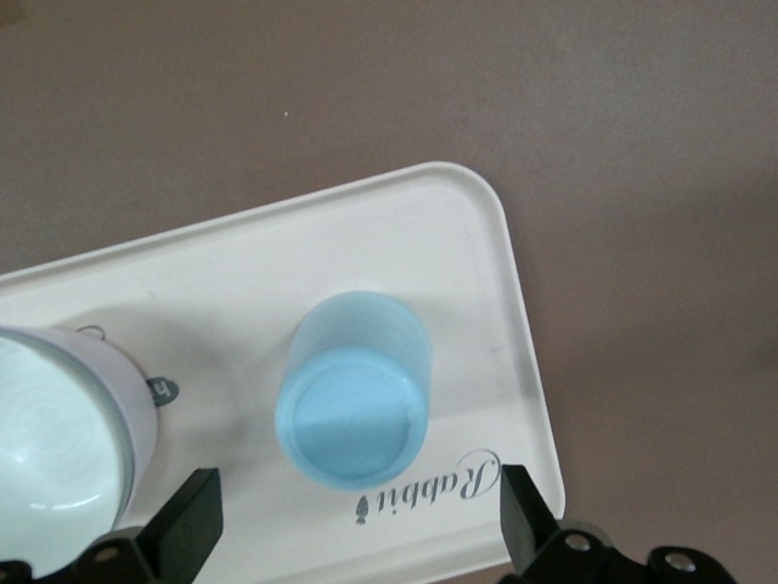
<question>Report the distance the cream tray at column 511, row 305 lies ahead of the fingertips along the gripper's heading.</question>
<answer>8.8 centimetres</answer>
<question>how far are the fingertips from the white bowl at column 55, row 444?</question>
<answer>17.5 centimetres</answer>
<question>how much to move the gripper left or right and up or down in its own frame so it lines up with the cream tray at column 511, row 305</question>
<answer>Right by 7.2 centimetres, up by 5.0 centimetres</answer>
